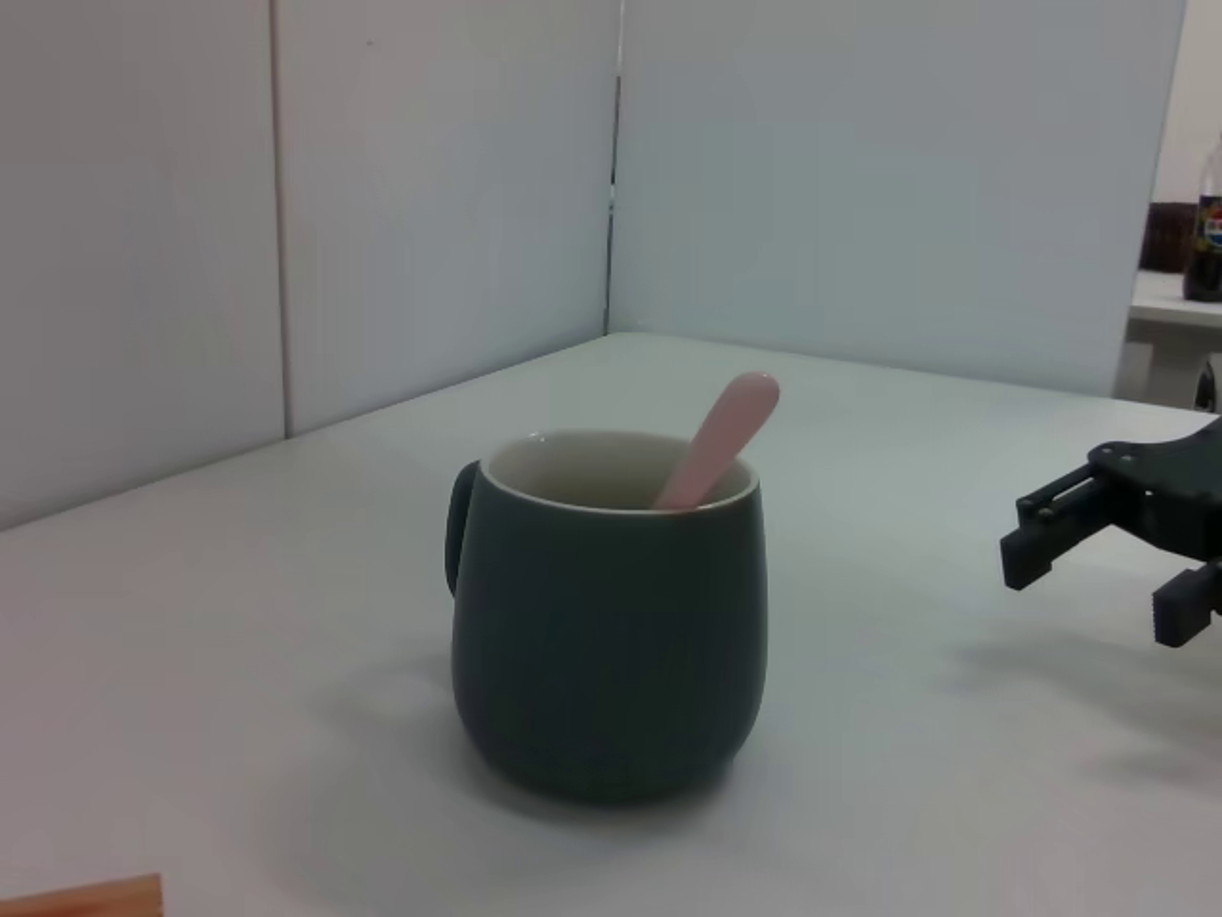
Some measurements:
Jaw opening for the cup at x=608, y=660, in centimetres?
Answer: 8.9
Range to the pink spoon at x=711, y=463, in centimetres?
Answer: 32.8
